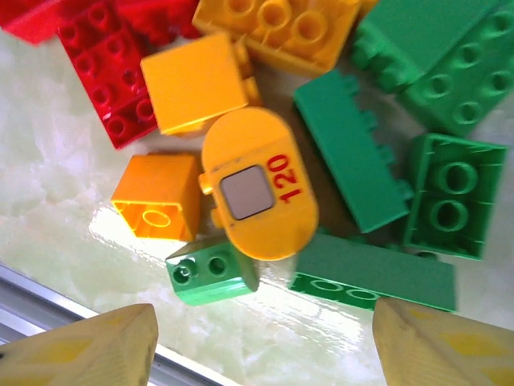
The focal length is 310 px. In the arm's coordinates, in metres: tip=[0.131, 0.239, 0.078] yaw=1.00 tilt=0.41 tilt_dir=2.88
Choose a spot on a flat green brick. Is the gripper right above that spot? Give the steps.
Flat green brick: pixel (374, 273)
Going straight down, the gripper lands at: (281, 259)
Error right in the picture ≈ 0.040 m
Error up in the picture ≈ 0.003 m
Picture right, in the arm's axes = (cos(yaw), sin(yaw)) = (cos(1.00), sin(1.00)) = (0.540, 0.841)
Picture up, in the arm's axes = (-sin(yaw), cos(yaw)) = (-0.841, 0.540)
Move = error right · picture right + error up · picture up = 0.040 · (0.540, 0.841) + 0.003 · (-0.841, 0.540) = (0.019, 0.035) m
New position = tip + move = (0.131, 0.239) + (0.019, 0.035) = (0.150, 0.274) m
Distance to move = √(0.019² + 0.035²) = 0.040 m
Lined up (within 0.02 m)? 0.040 ≥ 0.02, so no
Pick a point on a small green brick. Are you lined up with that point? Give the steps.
Small green brick: pixel (210, 273)
Going straight down, the gripper lands at: (281, 259)
Error right in the picture ≈ -0.027 m
Error up in the picture ≈ 0.003 m
Picture right, in the arm's axes = (cos(yaw), sin(yaw)) = (cos(1.00), sin(1.00)) = (0.540, 0.841)
Picture up, in the arm's axes = (-sin(yaw), cos(yaw)) = (-0.841, 0.540)
Move = error right · picture right + error up · picture up = -0.027 · (0.540, 0.841) + 0.003 · (-0.841, 0.540) = (-0.017, -0.021) m
New position = tip + move = (0.131, 0.239) + (-0.017, -0.021) = (0.114, 0.218) m
Distance to move = √((-0.017)² + (-0.021)²) = 0.027 m
Lined up (within 0.02 m)? 0.027 ≥ 0.02, so no
